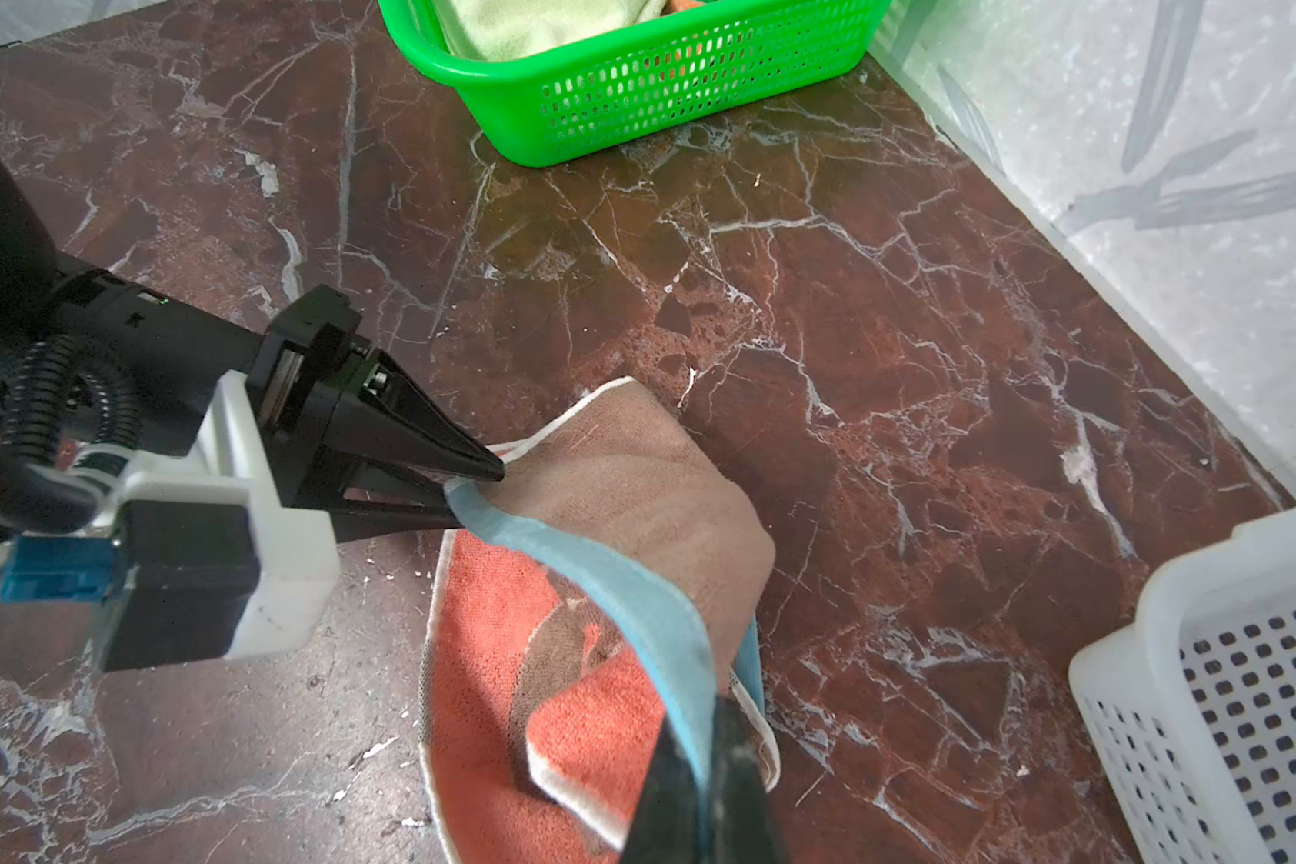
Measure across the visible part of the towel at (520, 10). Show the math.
Physical size ≈ 15.4 cm
Opposite edges: (437, 10), (662, 10)
Size in pixels = 662 − 437 = 225 px
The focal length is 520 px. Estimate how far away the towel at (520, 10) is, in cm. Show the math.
Distance = focal length × physical size ÷ size in pixels = 520 × 15.4 ÷ 225 = 35.6 cm
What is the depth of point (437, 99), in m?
0.408
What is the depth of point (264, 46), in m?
0.421
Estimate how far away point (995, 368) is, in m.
0.341
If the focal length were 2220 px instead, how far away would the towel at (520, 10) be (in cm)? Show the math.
Distance = focal length × physical size ÷ size in pixels = 2220 × 15.4 ÷ 225 = 151.9 cm
